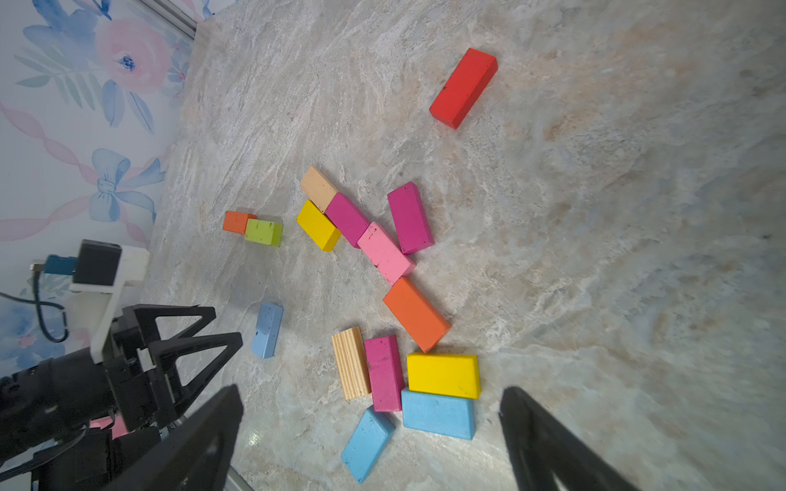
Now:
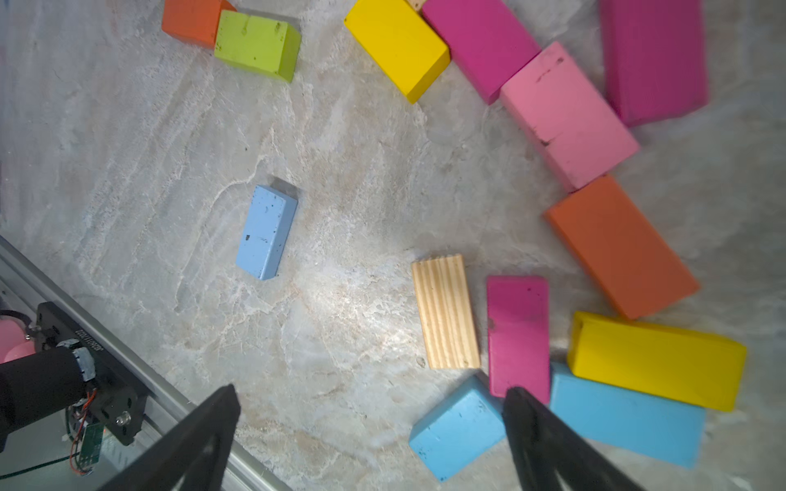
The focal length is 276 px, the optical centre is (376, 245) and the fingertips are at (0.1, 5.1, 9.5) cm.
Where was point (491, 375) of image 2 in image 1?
[373, 398]
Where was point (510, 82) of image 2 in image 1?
[360, 240]
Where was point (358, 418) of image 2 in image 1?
[319, 450]
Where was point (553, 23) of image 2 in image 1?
[379, 210]
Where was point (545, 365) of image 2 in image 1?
[396, 386]
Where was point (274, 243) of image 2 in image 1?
[270, 335]
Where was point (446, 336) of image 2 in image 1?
[350, 377]
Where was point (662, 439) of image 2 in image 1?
[452, 422]
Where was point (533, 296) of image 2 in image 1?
[383, 345]
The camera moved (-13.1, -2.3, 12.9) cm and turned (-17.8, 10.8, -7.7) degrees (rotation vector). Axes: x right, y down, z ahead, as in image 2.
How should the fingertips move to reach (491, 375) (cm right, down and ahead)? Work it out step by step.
In image 1: (373, 398)
Lens distortion: small
Corrected for the turn = (373, 398) rotated by (17.8, -10.8, 7.7) degrees = (310, 297)
Parallax in x = 310 - 491 = -181 px
Pixels from centre = 310 - 376 = -66 px
Depth = (focal length * move right - pixels from centre * move ahead) / parallax = (276 * (-13.1) - (-66) * 12.9) / (-181) = (-3615.6 - (-851.4)) / (-181) = -2764.2 / (-181) = 15.3 cm
Right of the camera: about 6.4 cm
Down from the camera: about 6.8 cm
Offset = (right, down, depth) - fingertips = (6.4, 6.8, 15.3) - (0.1, 5.1, 9.5) = (6.3, 1.7, 5.8) cm
Between the fingers? no
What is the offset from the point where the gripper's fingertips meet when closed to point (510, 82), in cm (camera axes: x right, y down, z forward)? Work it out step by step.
In image 1: (360, 240)
Lens distortion: small
Corrected for the turn = (360, 240) rotated by (17.8, -10.8, 7.7) degrees = (311, 143)
Parallax in x = 311 - 510 = -199 px
Pixels from centre = 311 - 376 = -65 px
Depth = (focal length * move right - pixels from centre * move ahead) / parallax = (276 * (-13.1) - (-65) * 12.9) / (-199) = (-3615.6 - (-838.5)) / (-199) = -2777.1 / (-199) = 14.0 cm
Right of the camera: about 6.9 cm
Down from the camera: about -7.7 cm
Offset = (right, down, depth) - fingertips = (6.9, -7.7, 14.0) - (0.1, 5.1, 9.5) = (6.8, -12.8, 4.5) cm
Between the fingers? no
